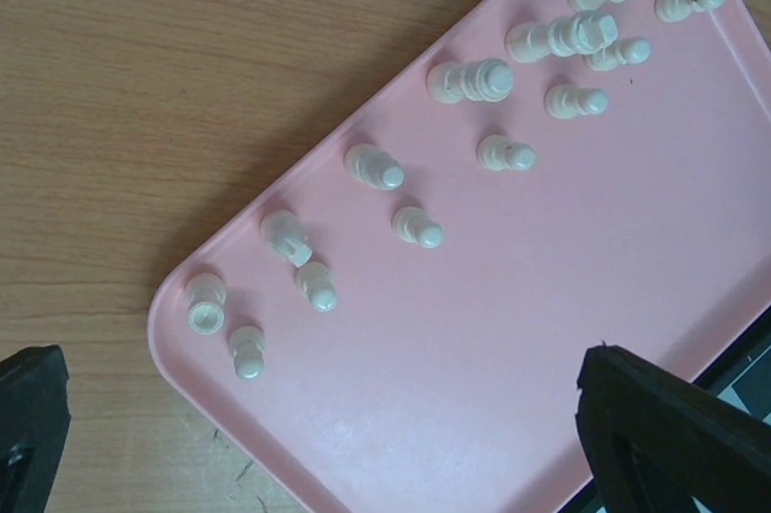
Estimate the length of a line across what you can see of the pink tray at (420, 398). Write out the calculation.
Physical span ~ 30.7 cm
Edges: (270, 472), (763, 43)
Span in the image = sqrt((763 - 270)**2 + (472 - 43)**2) = 654 px
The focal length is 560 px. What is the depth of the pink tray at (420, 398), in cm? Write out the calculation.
Distance = focal length * physical span / span in the image = 560 * 30.7 / 654 = 26.3 cm
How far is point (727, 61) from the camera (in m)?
0.27
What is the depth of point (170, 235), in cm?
23.1
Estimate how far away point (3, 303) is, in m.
0.22
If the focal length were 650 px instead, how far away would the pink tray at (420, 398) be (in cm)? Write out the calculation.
Distance = focal length * physical span / span in the image = 650 * 30.7 / 654 = 30.5 cm
